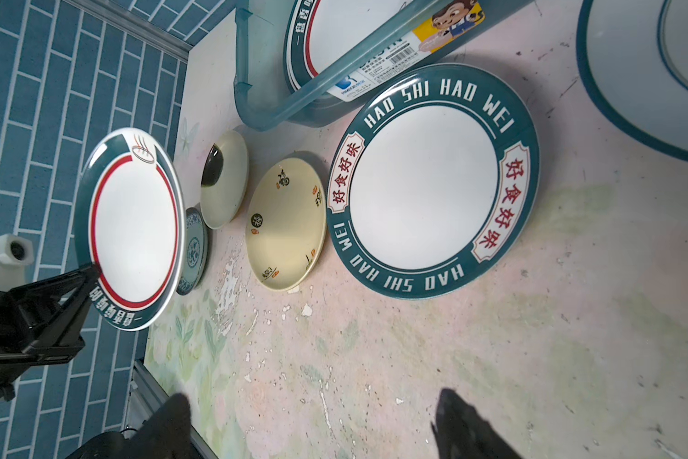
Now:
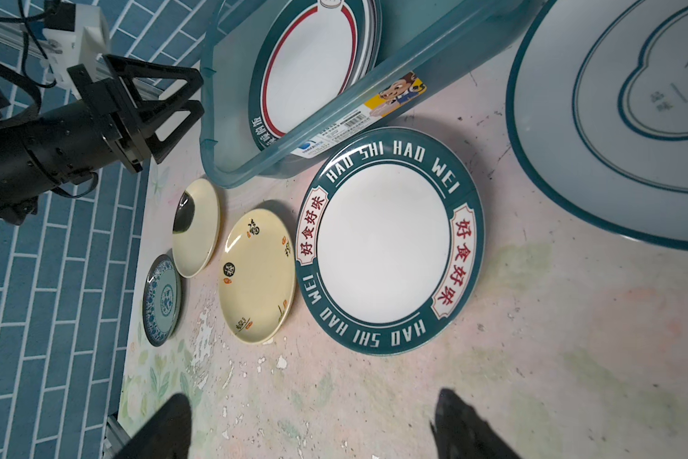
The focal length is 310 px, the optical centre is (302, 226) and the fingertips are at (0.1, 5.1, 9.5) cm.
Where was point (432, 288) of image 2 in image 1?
[474, 232]
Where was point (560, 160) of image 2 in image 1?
[638, 90]
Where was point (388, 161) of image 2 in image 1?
[433, 103]
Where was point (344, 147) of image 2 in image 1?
[386, 89]
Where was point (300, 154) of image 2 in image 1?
[338, 95]
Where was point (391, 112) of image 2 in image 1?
[442, 47]
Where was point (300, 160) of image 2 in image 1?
[337, 105]
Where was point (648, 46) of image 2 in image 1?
out of view
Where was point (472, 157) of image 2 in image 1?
[529, 94]
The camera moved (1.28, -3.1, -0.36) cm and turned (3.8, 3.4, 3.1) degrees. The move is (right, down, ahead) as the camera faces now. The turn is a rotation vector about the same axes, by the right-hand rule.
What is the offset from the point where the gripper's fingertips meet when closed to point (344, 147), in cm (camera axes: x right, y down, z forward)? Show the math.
Match in image 1: (386, 89)
Lens distortion: small, but non-square pixels can throw off triangulation
Estimated depth ≈ 30.6 cm
Right of the camera ≈ 4.1 cm
Down from the camera ≈ -7.2 cm
From the fingertips = (right, down, depth) − fingertips = (4.1, -7.2, 30.6) − (0.1, 5.1, 9.5) = (4.0, -12.3, 21.1) cm
Is that point where the fingertips would close? no
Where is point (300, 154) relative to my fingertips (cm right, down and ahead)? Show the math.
Match in image 1: (338, 95)
Lens distortion: small, but non-square pixels can throw off triangulation
Estimated depth ≈ 31.0 cm
Right of the camera ≈ -0.2 cm
Down from the camera ≈ -6.7 cm
From the fingertips = (right, down, depth) − fingertips = (-0.2, -6.7, 31.0) − (0.1, 5.1, 9.5) = (-0.3, -11.8, 21.5) cm
Is that point where the fingertips would close? no
